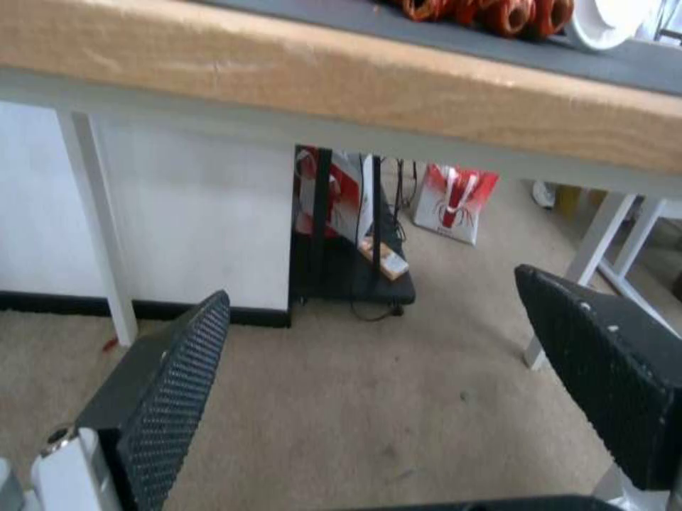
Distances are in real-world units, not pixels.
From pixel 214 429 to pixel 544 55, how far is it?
83.4 centimetres

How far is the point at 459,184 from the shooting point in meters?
1.454

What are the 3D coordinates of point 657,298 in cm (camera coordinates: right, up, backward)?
(138.2, -12.1, -151.9)

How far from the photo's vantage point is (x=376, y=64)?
0.442 ft

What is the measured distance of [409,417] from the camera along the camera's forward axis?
91.8 centimetres

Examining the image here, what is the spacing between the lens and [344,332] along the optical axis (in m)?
1.081

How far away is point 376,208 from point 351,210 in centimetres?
10.0

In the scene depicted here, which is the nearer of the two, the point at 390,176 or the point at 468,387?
the point at 468,387

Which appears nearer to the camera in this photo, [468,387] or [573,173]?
[573,173]

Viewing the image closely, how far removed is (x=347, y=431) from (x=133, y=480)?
843 mm

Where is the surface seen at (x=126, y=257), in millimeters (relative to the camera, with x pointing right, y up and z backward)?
(-573, 9, -899)

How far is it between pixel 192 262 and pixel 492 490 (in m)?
0.872

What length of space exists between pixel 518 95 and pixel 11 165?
1042mm

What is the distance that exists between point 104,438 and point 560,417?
1198mm

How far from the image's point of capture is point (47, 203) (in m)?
0.816

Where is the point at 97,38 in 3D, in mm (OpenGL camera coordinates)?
(-89, 60, -122)

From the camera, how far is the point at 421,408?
0.945 meters

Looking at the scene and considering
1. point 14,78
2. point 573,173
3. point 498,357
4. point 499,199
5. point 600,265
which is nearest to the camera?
point 14,78

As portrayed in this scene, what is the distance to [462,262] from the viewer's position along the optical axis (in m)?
1.466

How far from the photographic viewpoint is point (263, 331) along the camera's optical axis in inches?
40.56

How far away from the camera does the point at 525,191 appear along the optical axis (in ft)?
6.901

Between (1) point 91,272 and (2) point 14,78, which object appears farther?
(1) point 91,272

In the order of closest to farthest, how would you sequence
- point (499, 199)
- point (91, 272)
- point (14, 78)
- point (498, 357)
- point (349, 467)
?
point (14, 78), point (349, 467), point (91, 272), point (498, 357), point (499, 199)
